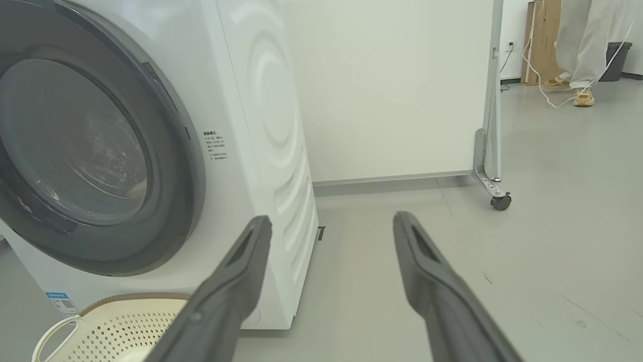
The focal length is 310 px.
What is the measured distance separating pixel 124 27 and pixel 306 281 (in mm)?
646

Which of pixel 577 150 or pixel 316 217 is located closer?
pixel 316 217

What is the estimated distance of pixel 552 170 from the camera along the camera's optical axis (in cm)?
116.3

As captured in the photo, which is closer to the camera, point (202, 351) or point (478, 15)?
point (202, 351)

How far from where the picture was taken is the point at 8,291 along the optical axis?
37.56 inches

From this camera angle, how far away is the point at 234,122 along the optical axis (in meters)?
0.455

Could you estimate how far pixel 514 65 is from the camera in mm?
2626

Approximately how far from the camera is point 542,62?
8.511 ft

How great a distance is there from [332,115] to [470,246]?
1.960 ft

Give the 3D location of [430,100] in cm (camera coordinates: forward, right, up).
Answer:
(101.3, 36.4, 26.6)

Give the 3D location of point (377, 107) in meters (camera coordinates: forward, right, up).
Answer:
(1.036, 0.190, 0.249)

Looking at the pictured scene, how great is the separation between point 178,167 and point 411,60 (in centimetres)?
79.7

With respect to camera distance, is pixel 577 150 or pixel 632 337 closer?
pixel 632 337

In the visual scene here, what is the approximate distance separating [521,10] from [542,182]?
218.3 cm

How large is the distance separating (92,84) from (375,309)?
0.669 m

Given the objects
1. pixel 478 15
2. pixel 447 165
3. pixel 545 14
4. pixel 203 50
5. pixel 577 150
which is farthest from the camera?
pixel 545 14

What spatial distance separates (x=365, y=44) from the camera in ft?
3.144

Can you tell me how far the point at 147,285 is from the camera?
63.2 cm

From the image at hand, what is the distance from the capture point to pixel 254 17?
0.537 meters

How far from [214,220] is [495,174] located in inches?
39.81

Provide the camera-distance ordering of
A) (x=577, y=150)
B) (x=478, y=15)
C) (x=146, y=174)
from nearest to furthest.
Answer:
(x=146, y=174) → (x=478, y=15) → (x=577, y=150)

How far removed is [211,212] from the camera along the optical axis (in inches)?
20.63

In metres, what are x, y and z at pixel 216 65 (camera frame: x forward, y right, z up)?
(0.418, -0.141, 0.155)
